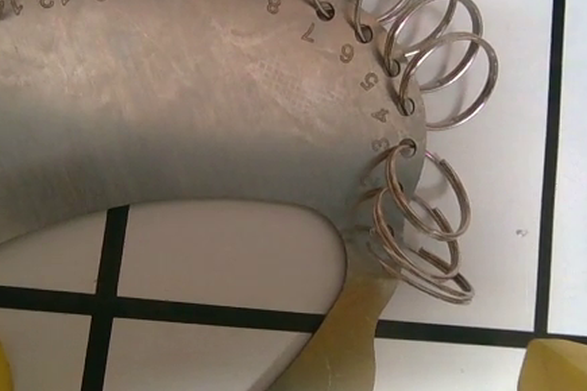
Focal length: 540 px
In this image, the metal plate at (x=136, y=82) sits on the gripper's left.
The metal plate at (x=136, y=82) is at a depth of 105 mm.
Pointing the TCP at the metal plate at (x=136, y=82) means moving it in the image up.
